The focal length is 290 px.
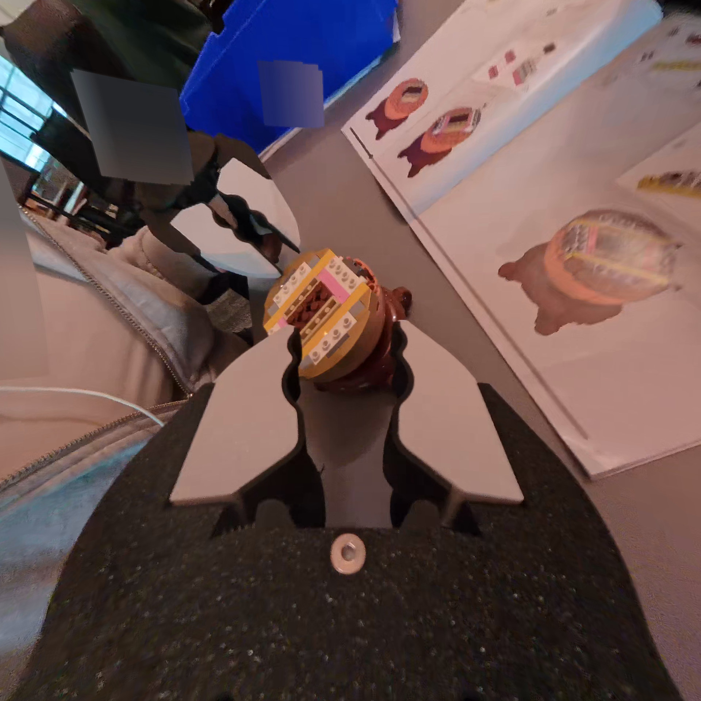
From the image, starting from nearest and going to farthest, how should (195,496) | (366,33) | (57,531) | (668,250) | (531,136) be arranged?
(195,496) → (668,250) → (57,531) → (531,136) → (366,33)

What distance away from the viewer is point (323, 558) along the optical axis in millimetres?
49

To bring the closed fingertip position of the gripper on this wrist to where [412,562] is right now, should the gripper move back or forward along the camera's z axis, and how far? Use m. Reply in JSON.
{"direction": "back", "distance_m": 0.095}

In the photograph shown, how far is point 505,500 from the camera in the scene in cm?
6.1

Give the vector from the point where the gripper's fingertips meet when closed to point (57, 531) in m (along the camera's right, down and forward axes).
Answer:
(-0.169, 0.116, 0.028)

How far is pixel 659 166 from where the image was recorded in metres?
0.15

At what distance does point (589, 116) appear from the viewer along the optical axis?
17.8 cm

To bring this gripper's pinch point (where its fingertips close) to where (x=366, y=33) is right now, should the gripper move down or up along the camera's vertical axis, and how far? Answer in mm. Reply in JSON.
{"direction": "up", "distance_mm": 324}

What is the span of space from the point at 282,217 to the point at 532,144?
171 millimetres

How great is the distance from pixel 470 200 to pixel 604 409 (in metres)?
0.15

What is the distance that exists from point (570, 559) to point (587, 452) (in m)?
0.10

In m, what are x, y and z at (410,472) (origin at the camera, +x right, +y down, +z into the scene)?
(0.014, 0.029, 0.069)

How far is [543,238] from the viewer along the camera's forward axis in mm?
170

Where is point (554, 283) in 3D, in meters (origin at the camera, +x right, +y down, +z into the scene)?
(0.110, -0.036, 0.159)

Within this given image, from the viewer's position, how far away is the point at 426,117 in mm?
261

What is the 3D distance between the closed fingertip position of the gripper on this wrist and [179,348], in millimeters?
200

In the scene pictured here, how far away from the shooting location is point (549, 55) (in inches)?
7.75

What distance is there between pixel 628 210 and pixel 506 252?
0.185ft

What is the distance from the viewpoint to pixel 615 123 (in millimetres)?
168

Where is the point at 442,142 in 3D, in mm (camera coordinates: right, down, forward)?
(72, -163, 230)

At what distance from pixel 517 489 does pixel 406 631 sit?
37 millimetres

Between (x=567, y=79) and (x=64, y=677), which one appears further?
(x=567, y=79)

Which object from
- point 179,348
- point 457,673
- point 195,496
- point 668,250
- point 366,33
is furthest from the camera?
point 366,33

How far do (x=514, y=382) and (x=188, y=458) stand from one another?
0.497 feet

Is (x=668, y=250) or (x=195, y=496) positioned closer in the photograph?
(x=195, y=496)

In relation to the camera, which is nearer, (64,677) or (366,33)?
(64,677)

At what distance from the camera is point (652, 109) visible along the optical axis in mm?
159
